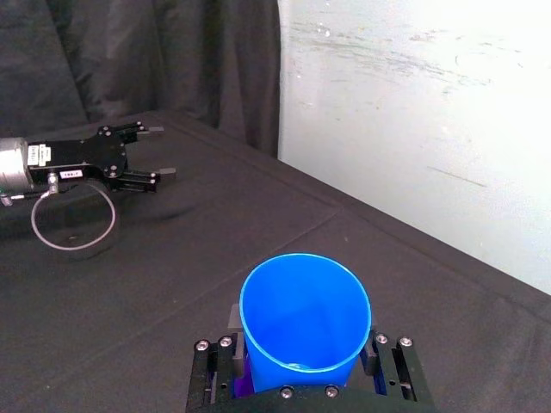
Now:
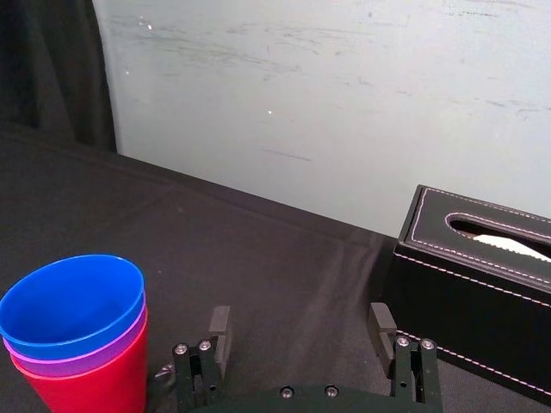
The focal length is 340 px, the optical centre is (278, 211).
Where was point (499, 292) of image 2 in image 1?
out of view
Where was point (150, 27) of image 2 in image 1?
[328, 33]
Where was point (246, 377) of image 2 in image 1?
out of view
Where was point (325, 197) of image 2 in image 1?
[495, 229]
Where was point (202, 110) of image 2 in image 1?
[367, 119]
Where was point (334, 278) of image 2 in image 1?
[522, 365]
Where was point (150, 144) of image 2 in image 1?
[309, 145]
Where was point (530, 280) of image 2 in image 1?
out of view
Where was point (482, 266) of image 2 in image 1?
out of view
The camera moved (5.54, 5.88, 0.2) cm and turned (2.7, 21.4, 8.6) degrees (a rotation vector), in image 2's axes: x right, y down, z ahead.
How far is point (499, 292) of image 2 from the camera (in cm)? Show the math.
Same point in image 1: out of view, so can't triangulate
Estimated depth ≈ 23.3 cm
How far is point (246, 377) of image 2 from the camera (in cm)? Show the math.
Same point in image 1: out of view, so can't triangulate
Estimated depth ≈ 25.1 cm
